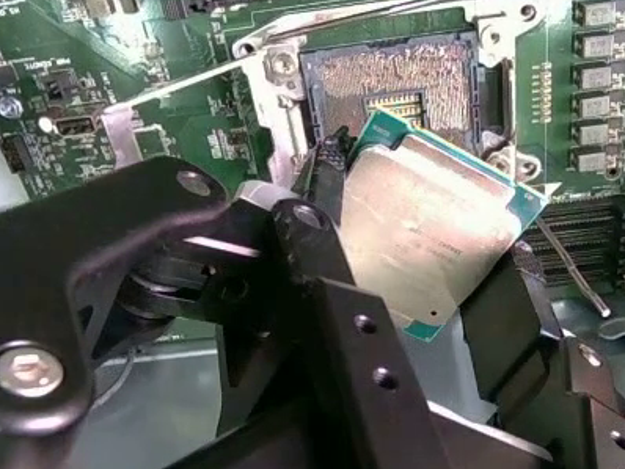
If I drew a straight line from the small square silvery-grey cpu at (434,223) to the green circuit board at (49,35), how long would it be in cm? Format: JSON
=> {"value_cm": 15.1}
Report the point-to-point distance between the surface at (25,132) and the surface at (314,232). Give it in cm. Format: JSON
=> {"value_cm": 16.5}
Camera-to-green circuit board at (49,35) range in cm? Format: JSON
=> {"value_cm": 21.8}
